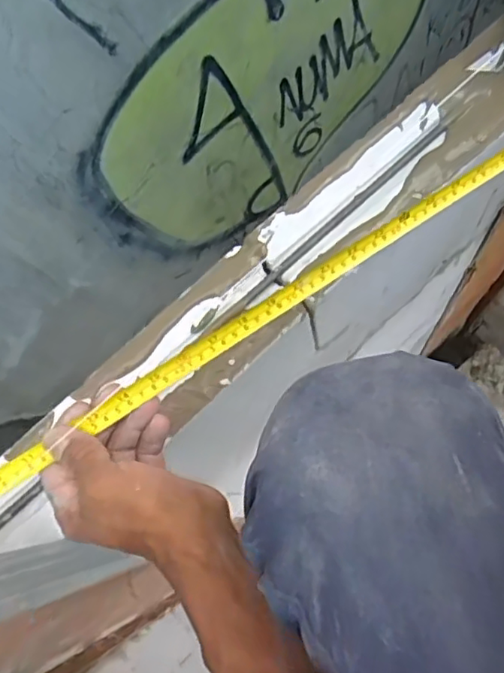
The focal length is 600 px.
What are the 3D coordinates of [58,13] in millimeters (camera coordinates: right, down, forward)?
(-333, -576, 1129)

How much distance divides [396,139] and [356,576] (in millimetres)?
496

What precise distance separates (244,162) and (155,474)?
65.77 inches

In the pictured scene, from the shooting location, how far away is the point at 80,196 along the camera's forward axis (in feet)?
4.945

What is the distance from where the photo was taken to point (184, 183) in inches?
69.42

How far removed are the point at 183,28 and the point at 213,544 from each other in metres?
1.260

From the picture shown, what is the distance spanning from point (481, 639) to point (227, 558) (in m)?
0.185

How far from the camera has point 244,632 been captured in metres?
0.356

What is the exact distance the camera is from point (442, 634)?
23.1cm

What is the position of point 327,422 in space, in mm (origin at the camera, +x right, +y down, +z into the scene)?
(34, 37, 249)

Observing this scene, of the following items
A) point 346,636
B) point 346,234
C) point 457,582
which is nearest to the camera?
point 457,582

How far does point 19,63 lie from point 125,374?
2.782ft

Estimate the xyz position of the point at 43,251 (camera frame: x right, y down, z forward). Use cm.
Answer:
(-51.7, -21.6, 161.7)

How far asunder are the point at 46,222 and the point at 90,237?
18.5cm

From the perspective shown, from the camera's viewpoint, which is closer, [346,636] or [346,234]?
[346,636]

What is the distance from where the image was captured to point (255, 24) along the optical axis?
4.841ft

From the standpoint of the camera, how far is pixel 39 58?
46.43 inches

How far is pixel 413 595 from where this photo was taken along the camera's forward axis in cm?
22.9

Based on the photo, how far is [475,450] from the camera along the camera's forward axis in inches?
9.30

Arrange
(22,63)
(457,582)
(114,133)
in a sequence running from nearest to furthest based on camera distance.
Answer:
(457,582) < (22,63) < (114,133)

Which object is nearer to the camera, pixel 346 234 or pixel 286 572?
pixel 286 572

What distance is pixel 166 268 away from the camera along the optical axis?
7.119 feet
